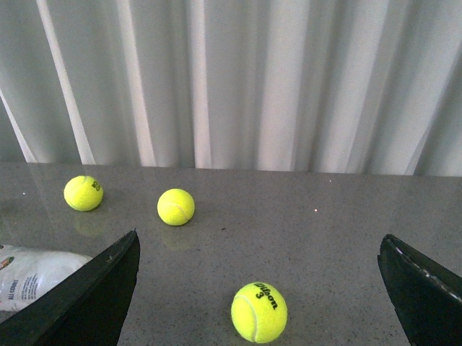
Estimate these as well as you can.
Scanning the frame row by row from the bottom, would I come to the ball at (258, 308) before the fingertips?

yes

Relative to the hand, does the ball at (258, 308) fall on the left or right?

right

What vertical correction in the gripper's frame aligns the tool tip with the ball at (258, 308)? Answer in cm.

down by 22.2 cm

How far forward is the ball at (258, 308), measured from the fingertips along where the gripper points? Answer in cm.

~13.1 cm

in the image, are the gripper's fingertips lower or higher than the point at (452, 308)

higher

